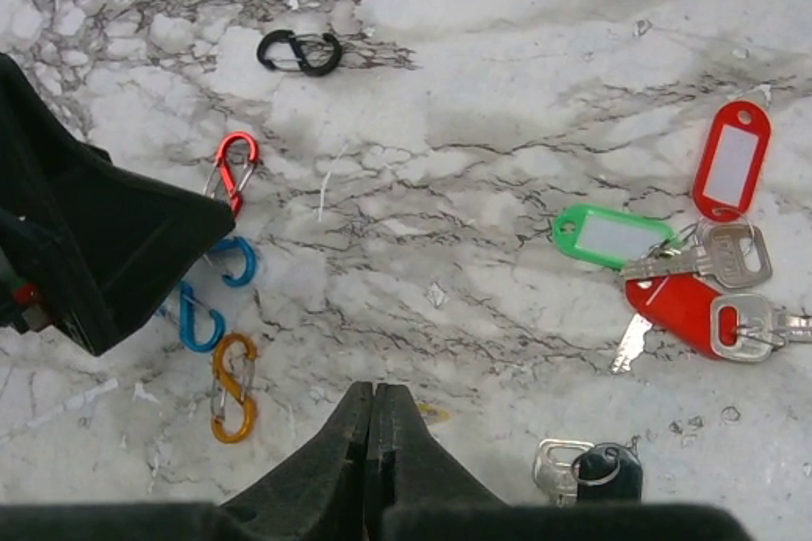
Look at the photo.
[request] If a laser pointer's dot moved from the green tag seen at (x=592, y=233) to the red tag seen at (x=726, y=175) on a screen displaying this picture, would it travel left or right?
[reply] right
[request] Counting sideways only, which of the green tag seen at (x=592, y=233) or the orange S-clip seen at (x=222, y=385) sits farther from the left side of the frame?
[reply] the green tag
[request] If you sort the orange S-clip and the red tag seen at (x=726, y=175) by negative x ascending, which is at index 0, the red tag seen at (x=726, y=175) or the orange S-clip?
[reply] the red tag
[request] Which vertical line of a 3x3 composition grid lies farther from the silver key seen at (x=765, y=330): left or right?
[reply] left
